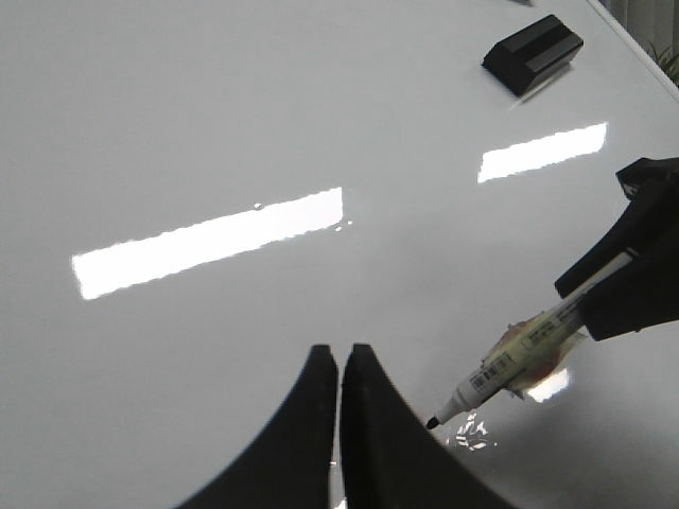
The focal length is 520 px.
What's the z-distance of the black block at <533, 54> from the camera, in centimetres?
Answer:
49.9cm.
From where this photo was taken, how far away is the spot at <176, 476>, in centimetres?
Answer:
23.9cm.
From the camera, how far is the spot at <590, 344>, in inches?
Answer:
14.4in.
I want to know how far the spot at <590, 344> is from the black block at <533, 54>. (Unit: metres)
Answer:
0.280m.
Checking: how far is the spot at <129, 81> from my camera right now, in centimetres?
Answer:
34.7cm.
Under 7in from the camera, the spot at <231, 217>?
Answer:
No.
